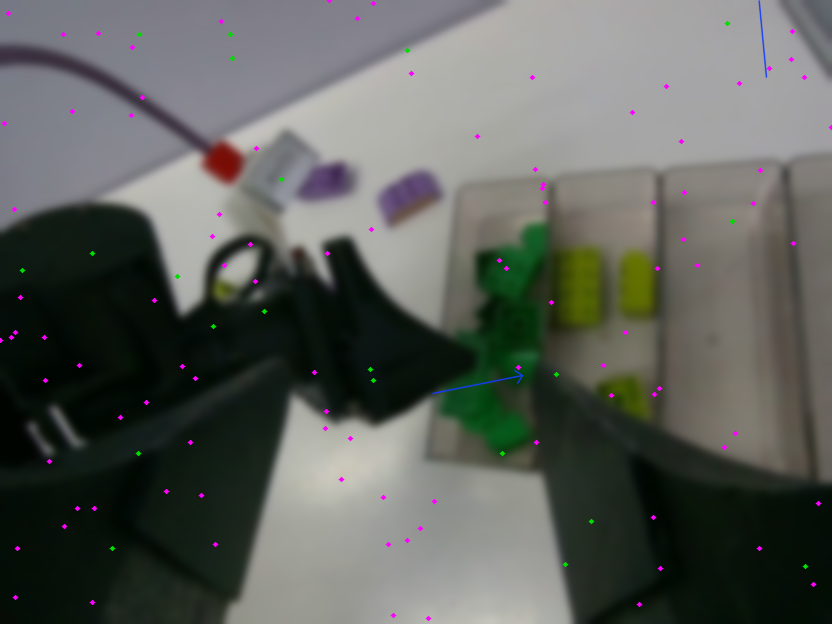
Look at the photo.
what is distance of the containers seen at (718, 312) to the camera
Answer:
38.6 centimeters.
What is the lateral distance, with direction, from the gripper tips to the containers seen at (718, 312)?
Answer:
Right: 22.6 centimeters.
